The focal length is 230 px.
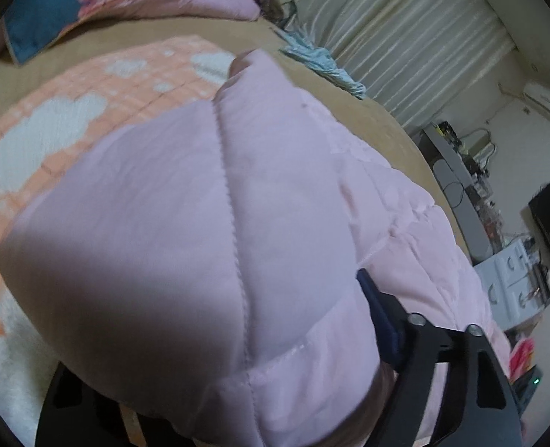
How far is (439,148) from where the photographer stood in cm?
179.1

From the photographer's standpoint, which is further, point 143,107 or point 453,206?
point 453,206

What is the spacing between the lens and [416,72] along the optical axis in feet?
5.379

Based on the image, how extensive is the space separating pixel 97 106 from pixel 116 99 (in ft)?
0.078

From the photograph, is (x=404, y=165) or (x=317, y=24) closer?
(x=404, y=165)

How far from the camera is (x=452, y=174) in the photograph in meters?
1.525

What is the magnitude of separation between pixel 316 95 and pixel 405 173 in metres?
0.346

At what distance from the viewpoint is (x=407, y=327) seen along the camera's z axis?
0.227ft

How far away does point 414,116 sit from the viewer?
2.012 metres

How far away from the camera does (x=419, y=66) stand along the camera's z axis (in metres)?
1.576

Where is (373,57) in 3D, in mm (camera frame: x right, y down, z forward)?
(987, -1667, 1689)

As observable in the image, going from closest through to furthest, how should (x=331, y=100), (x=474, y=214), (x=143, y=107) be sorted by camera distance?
(x=143, y=107)
(x=331, y=100)
(x=474, y=214)

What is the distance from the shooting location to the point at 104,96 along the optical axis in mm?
161

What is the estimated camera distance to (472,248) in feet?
3.663

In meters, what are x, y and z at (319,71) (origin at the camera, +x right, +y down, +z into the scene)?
(0.158, -0.546, 0.675)

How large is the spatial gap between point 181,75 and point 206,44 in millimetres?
178

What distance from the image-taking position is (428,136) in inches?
79.08

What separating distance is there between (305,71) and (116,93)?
2.041ft

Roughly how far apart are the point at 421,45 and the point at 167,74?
8.381 ft

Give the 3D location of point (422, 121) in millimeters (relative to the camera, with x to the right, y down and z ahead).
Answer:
(1696, -1158, 2017)

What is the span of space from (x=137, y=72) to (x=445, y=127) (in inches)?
115.64

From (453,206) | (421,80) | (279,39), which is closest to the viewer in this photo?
(279,39)

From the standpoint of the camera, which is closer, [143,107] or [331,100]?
[143,107]
